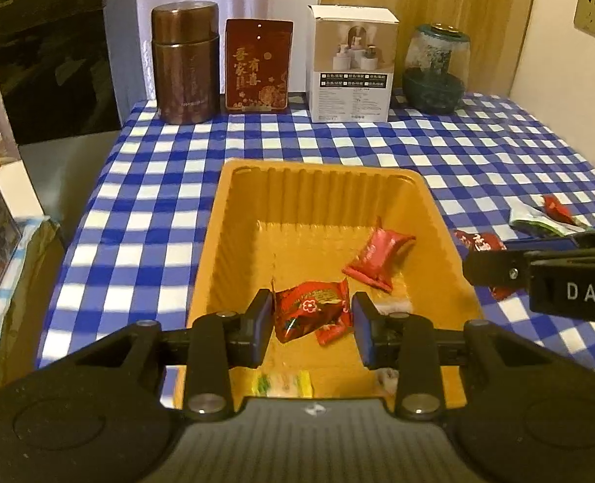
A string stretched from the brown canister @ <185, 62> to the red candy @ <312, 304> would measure 493 mm.
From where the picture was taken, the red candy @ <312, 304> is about 152 mm away.
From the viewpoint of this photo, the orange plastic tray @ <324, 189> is 387 mm away.
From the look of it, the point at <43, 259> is 770 mm from the camera.
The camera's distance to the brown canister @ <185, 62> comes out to 498 mm.
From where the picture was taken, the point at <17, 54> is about 540 mm away.
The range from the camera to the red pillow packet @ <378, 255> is 340 mm.
